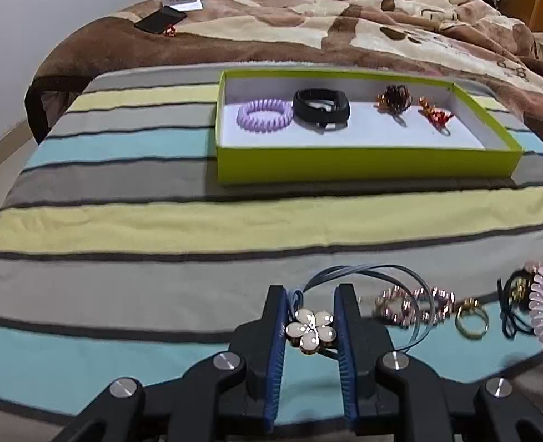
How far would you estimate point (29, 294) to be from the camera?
173 millimetres

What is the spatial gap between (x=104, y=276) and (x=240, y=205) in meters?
0.103

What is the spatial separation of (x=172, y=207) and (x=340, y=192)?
121mm

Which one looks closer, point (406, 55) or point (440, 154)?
point (440, 154)

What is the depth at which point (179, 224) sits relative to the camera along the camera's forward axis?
0.725 feet

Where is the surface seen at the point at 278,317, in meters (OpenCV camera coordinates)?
(0.002, 0.029, 0.099)

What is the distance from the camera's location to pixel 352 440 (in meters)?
0.129

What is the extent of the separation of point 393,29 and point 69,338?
3.189 ft

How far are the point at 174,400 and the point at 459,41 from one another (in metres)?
1.223

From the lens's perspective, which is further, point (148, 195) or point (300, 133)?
point (300, 133)

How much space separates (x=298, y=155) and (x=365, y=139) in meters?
0.097

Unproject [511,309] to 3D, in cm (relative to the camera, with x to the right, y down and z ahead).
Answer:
(14.8, 5.8, 17.0)

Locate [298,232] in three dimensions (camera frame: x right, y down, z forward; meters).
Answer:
(0.018, 0.007, 0.219)

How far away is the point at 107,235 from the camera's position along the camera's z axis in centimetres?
21.1

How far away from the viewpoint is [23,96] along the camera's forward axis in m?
1.144

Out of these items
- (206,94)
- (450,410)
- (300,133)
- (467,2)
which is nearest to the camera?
(450,410)

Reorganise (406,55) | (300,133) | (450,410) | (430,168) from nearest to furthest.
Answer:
1. (450,410)
2. (430,168)
3. (300,133)
4. (406,55)

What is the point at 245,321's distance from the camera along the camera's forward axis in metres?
0.174

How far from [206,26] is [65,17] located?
3.303 feet

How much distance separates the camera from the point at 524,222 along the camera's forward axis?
229 millimetres

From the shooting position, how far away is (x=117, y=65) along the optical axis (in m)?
0.623

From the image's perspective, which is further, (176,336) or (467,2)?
(467,2)

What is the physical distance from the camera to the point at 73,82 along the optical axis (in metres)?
0.639
